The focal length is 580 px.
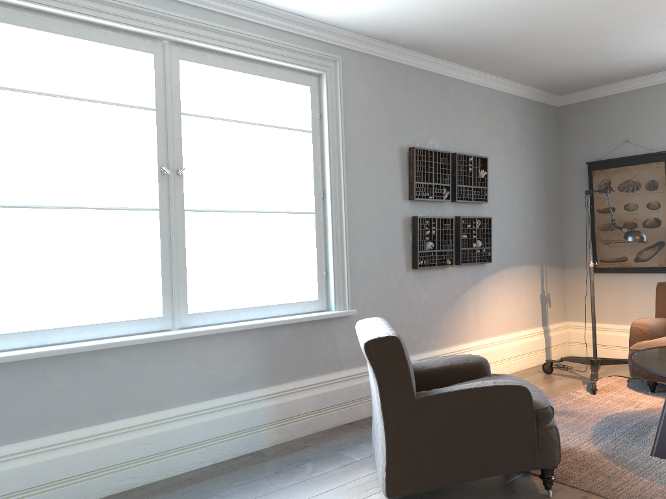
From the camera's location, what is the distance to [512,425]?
2.62 meters

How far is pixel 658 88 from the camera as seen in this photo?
214 inches

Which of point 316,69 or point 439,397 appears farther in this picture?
point 316,69

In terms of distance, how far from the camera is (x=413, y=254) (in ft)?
14.8

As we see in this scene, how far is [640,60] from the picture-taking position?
497cm

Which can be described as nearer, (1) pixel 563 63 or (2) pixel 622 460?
(2) pixel 622 460

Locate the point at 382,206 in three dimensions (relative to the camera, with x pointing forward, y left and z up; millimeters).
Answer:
(4341, -370, 297)

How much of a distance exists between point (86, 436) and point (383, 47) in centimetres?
327

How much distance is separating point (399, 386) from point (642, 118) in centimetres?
437

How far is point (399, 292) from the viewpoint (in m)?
4.43

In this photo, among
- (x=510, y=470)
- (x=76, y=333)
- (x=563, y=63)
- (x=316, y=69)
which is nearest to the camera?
(x=510, y=470)

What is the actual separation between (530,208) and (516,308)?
3.32 feet

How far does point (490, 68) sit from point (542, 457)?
351 cm

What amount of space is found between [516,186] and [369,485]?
11.8 ft

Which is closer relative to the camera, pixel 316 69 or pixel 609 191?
pixel 316 69

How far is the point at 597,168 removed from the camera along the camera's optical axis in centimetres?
582

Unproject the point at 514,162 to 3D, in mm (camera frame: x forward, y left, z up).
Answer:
(5575, -1751, 803)

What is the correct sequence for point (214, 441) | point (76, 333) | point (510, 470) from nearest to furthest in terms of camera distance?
point (510, 470) → point (76, 333) → point (214, 441)

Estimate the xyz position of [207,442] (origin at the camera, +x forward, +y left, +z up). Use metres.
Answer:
(3.27, 0.71, -1.11)

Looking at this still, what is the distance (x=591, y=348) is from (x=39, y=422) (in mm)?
5143

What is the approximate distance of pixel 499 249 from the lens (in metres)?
5.35

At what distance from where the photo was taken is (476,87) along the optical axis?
17.1 ft

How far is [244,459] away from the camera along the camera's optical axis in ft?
11.0
